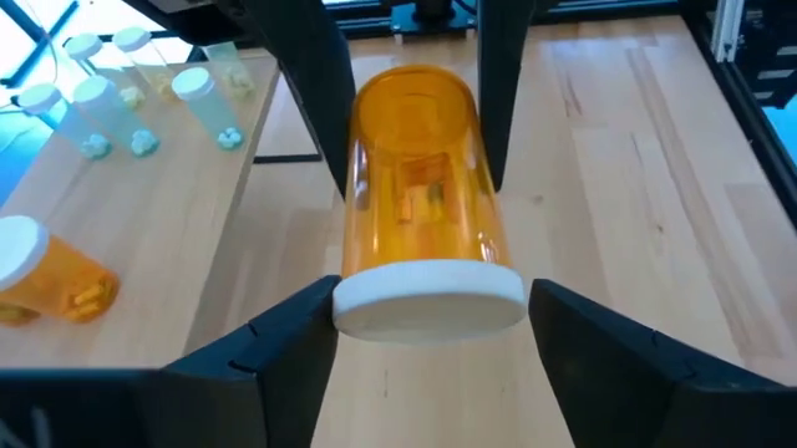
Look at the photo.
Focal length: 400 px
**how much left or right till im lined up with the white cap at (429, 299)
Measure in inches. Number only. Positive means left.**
0.2

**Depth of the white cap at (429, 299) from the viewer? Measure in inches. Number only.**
3.3

